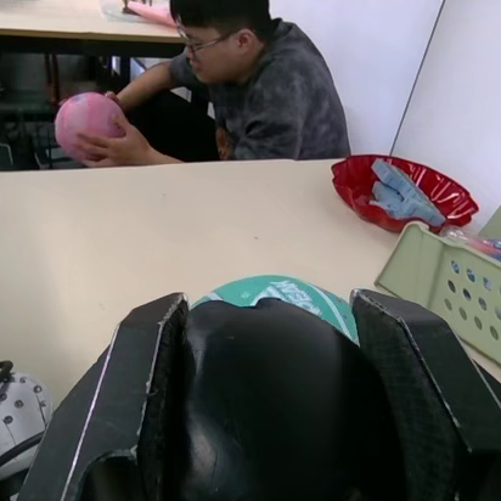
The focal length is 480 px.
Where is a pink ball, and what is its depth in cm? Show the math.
Position in the image: (90, 113)
Opposite edges: (57, 139), (117, 104)
Size in pixels = √((117 − 57)² + (139 − 104)²) = 69 px
True size ≈ 16.8 cm
Distance = focal length × true size / size in pixels = 480 × 16.8 / 69 = 116.9 cm
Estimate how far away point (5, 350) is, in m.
0.456
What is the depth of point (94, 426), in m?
0.059
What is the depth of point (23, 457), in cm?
28.9
